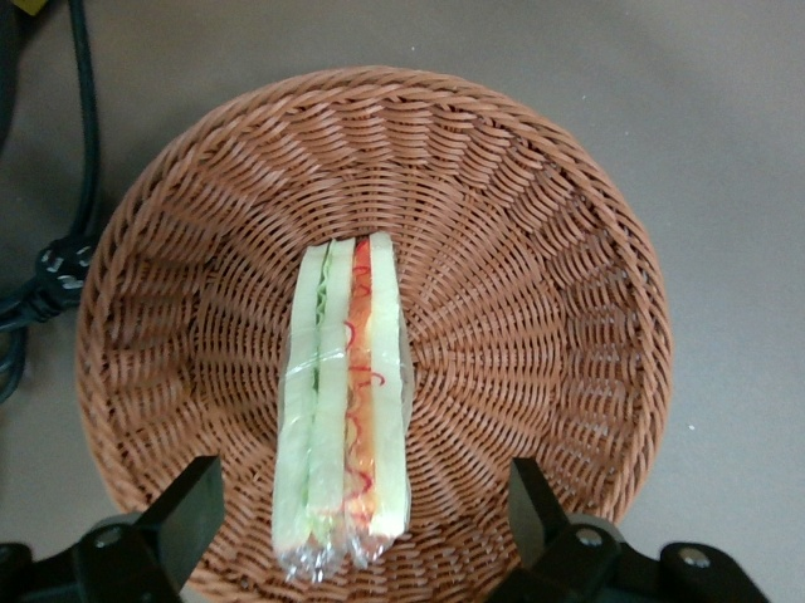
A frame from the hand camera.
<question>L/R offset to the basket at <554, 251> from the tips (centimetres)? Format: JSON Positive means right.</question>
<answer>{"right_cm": 9.5}</answer>
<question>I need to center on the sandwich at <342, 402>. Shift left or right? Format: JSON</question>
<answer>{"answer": "left"}</answer>
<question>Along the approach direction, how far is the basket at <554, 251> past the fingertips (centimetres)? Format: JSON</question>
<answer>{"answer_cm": 11.9}</answer>
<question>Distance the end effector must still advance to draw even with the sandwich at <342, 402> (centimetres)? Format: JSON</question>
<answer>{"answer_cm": 3.3}</answer>
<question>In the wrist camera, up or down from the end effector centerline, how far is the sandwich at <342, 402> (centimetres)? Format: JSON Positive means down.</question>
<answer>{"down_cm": -0.9}</answer>
